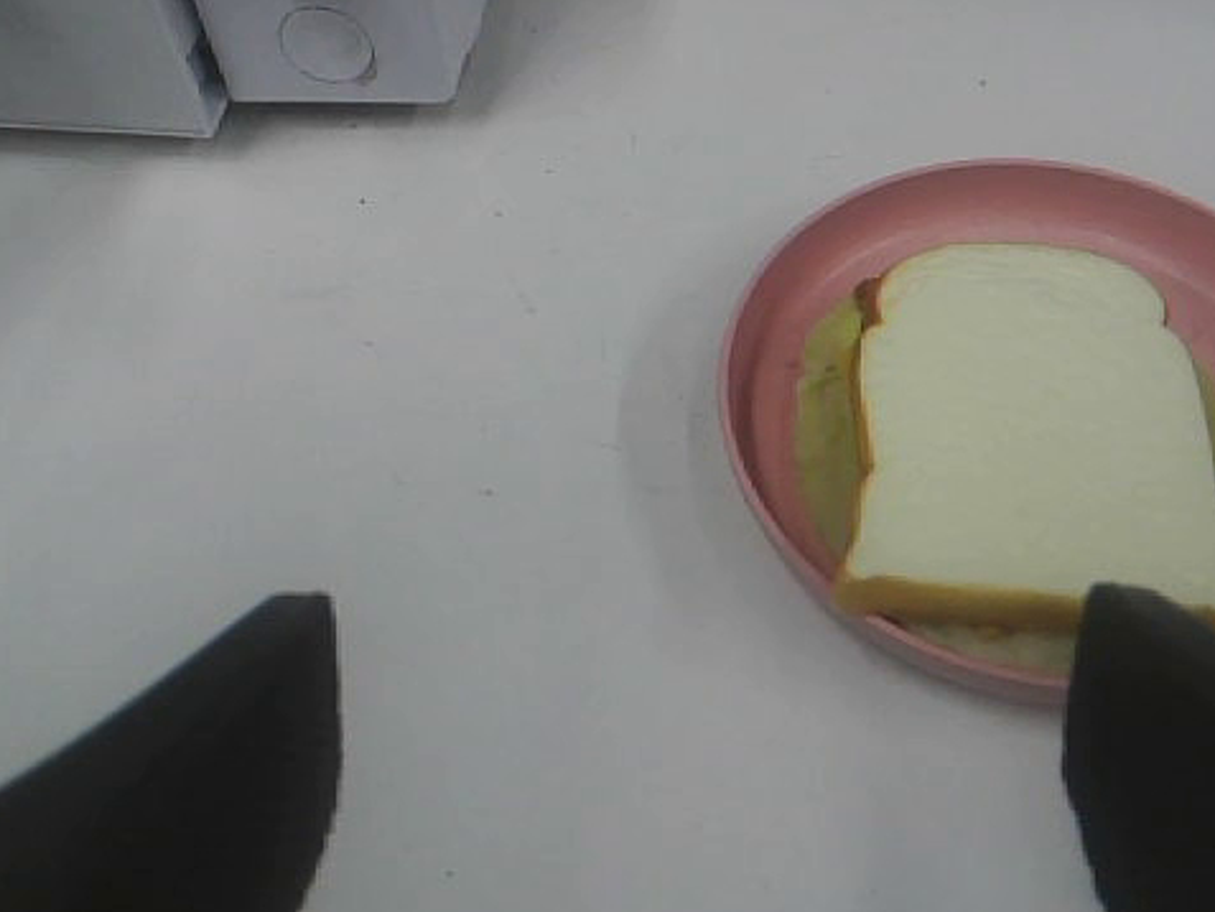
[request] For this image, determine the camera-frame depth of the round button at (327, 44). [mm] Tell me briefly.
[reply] It's roughly 500mm from the lens.
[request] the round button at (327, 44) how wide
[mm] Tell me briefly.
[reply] 35mm wide.
